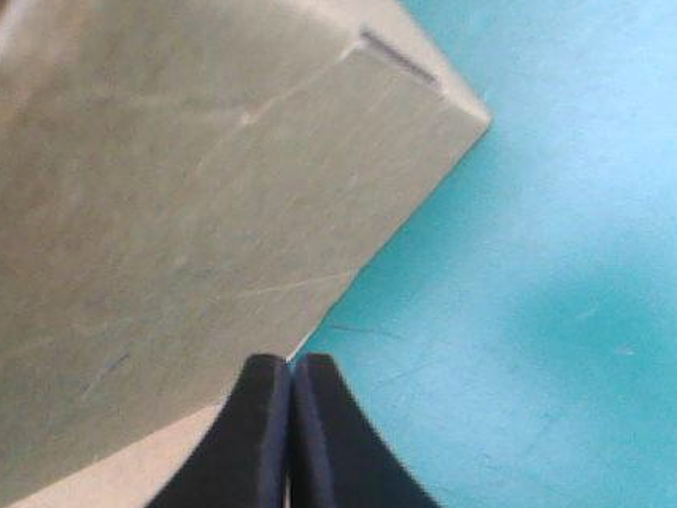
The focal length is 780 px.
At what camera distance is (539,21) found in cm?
22.0

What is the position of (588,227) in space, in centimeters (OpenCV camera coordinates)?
(6.8, -0.7, 22.0)

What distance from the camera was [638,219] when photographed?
216 millimetres

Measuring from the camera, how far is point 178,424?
267 millimetres

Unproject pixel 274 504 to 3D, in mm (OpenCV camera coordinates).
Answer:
(-7, 25, 82)

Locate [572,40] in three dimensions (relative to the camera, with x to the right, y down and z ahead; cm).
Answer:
(6.4, -5.9, 21.8)

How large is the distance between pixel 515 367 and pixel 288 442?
14.0 cm

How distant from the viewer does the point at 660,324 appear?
0.217 meters

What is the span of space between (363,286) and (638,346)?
0.253 feet

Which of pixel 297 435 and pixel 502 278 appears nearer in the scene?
pixel 297 435

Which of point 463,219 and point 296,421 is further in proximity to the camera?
point 463,219

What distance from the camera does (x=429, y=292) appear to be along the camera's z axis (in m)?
0.236

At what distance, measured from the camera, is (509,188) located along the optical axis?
226 millimetres

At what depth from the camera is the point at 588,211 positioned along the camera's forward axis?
0.220 meters

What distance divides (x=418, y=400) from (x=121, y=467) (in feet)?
0.366

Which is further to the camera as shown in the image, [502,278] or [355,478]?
[502,278]

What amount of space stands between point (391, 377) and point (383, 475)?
156 mm

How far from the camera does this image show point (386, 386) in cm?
24.3

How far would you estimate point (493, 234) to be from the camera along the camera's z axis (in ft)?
0.751
